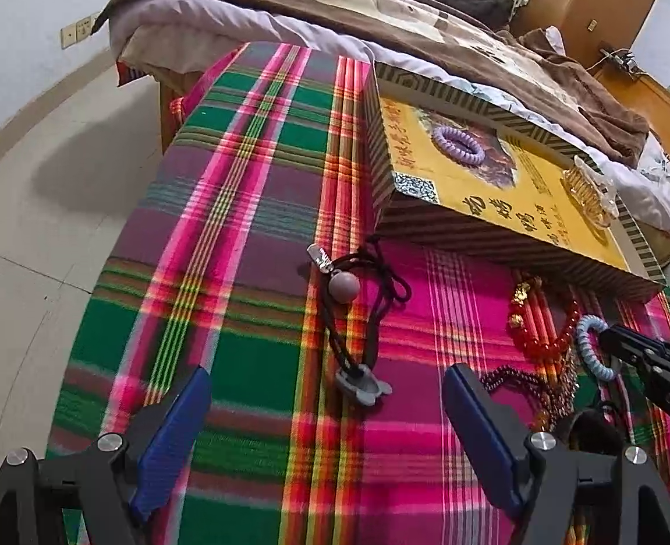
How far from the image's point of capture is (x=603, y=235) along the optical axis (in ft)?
1.05

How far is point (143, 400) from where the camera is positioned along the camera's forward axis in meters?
0.12

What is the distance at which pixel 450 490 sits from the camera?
0.13 metres

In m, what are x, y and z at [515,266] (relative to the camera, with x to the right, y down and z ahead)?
(0.130, -0.004, 0.234)

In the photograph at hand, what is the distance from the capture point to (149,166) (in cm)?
89.2

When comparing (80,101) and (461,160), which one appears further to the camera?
(80,101)

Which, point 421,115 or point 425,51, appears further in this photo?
point 425,51

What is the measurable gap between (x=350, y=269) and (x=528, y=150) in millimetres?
337

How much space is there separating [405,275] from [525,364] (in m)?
0.09

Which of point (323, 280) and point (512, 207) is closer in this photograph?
point (323, 280)

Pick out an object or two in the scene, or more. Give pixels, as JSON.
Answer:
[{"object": "black cord necklace", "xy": [362, 306]}]

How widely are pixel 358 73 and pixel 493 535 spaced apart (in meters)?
0.45

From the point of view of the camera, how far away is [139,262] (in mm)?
160

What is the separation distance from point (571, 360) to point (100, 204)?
3.237ft

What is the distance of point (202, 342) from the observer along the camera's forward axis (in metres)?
0.15

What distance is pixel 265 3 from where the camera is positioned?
0.58 metres

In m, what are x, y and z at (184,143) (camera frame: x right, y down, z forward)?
(-0.104, -0.089, 0.222)

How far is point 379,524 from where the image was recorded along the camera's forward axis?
11.8 centimetres
